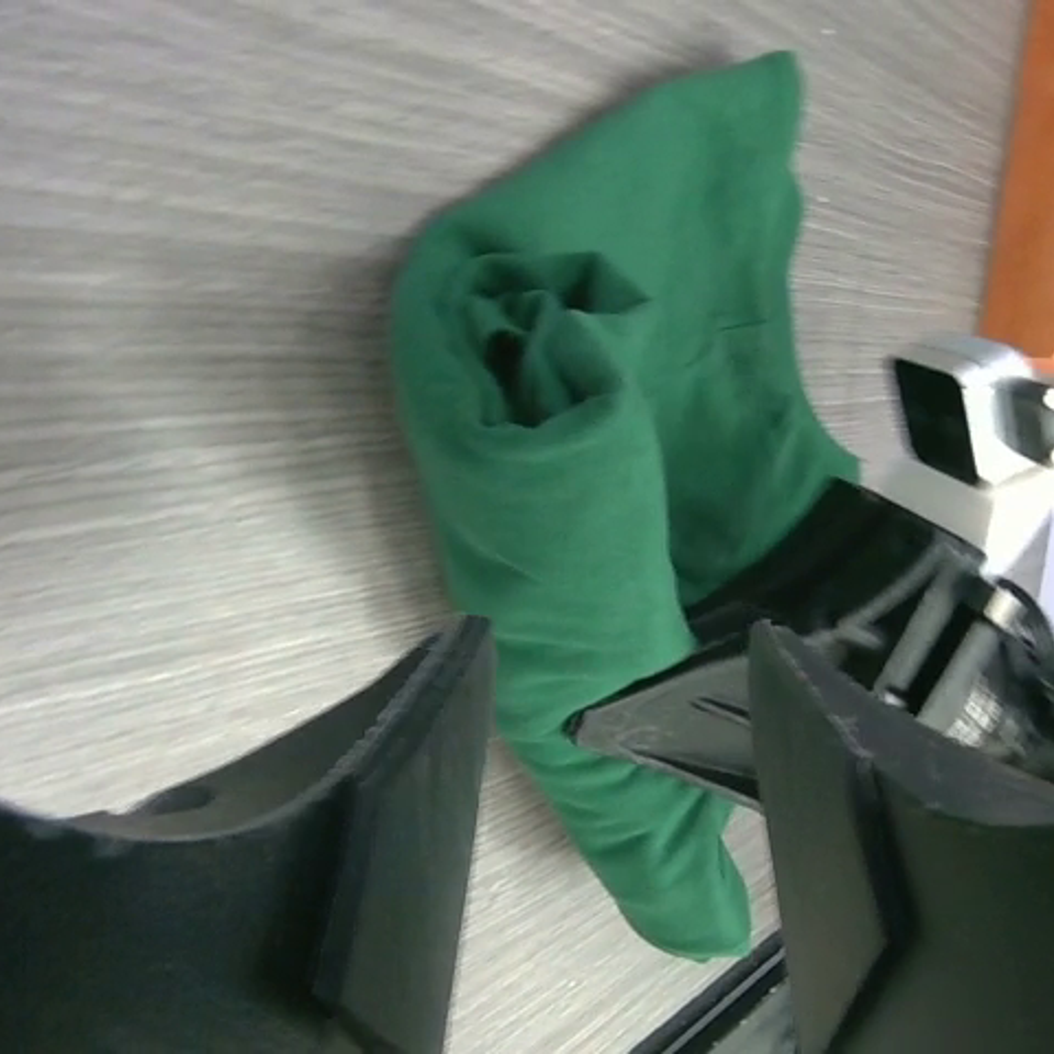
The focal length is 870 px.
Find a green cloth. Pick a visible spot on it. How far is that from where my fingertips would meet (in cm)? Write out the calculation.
Where the fingertips would meet: pixel (619, 637), depth ≈ 14.9 cm
Green cloth: pixel (620, 440), depth ≈ 20.5 cm
Forward = object depth - fingertip depth = 20.5 - 14.9 = 5.6 cm
Right of the fingertips ≈ -0.1 cm
Down from the fingertips ≈ -4.0 cm
Total distance = sqrt(forward^2 + right^2 + down^2) = sqrt(5.6^2 + (-0.1)^2 + (-4.0)^2) = 6.9 cm
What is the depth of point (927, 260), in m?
0.45
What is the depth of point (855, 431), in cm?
42.5
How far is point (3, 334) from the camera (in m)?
0.16
